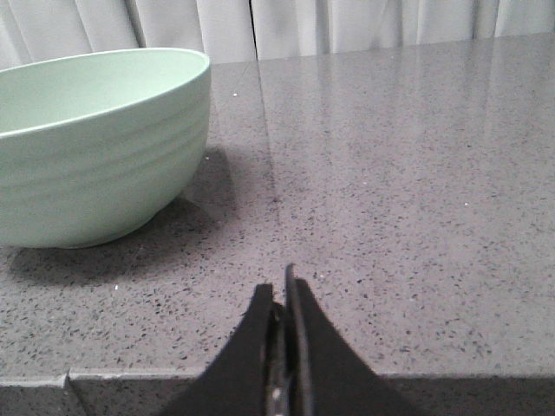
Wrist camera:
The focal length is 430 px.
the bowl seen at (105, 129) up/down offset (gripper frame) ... up: 3 cm
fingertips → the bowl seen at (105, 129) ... 14 cm
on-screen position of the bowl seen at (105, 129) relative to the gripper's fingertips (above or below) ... above
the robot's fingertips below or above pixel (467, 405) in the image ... above
